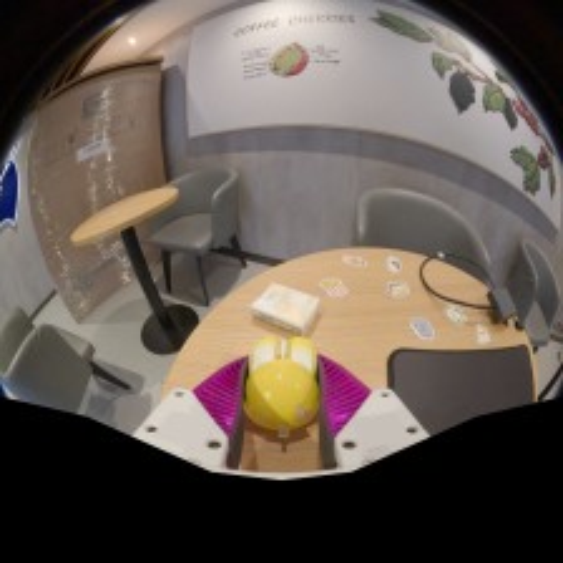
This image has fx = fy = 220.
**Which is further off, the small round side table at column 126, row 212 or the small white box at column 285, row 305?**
small round side table

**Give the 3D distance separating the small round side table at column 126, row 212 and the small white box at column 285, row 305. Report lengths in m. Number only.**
0.771

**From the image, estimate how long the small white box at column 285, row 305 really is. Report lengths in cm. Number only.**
7.1

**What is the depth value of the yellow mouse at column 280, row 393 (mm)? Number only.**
116

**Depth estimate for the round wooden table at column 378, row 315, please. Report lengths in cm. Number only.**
24.9

